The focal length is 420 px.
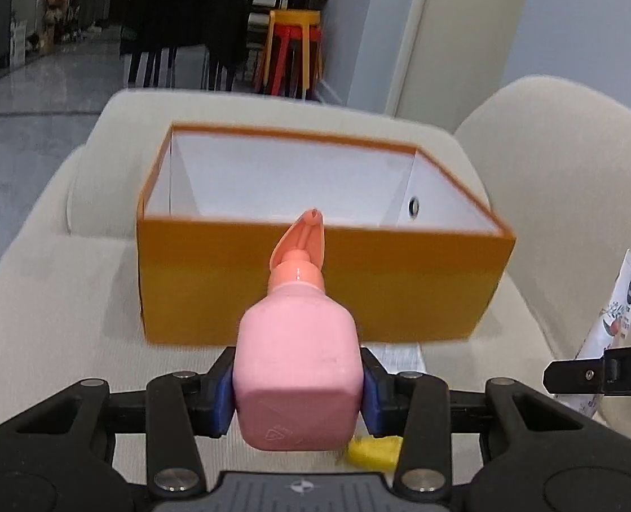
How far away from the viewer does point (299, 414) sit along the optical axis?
114 mm

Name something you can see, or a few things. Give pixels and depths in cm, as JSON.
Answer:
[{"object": "pink pump bottle", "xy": [298, 360], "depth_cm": 11.7}, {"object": "open orange box", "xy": [224, 284], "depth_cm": 29.5}]

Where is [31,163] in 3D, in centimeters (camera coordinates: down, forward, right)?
(-35.1, 128.3, -105.4)

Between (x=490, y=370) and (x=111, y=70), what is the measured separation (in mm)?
3128

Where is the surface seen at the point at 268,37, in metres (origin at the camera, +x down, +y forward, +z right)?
(-1.255, 2.177, -0.262)

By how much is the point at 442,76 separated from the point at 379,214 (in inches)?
69.50

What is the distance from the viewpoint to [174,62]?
9.720 ft

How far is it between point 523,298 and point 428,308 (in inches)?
9.44

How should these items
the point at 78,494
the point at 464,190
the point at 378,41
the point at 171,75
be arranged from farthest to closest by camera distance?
the point at 171,75 > the point at 378,41 > the point at 464,190 > the point at 78,494

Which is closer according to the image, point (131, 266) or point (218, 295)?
point (218, 295)

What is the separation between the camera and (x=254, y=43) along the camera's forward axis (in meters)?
2.475

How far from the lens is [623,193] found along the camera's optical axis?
0.403 meters

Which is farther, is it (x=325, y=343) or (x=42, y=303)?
(x=42, y=303)

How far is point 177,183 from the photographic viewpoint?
0.445 metres

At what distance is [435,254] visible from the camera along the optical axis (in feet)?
1.042

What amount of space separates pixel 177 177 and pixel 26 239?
0.200 metres

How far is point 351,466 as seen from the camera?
26.4 centimetres

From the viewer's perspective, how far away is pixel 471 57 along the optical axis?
191.5cm
